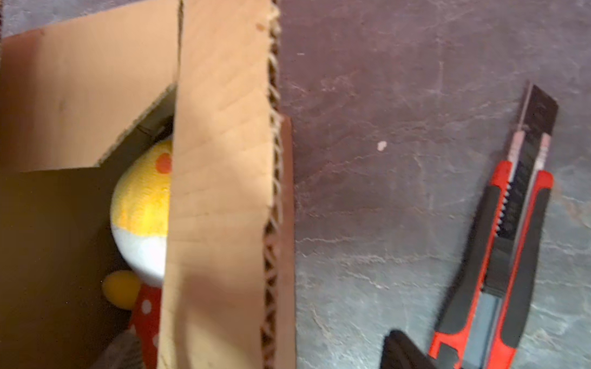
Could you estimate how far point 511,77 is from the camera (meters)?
About 0.258 m
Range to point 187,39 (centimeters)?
About 12.8 cm
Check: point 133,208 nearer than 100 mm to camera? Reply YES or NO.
NO
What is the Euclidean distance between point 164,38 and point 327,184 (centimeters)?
About 17.1 cm
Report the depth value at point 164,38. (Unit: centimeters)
About 13.6 cm
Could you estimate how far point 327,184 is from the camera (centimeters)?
About 28.1 cm
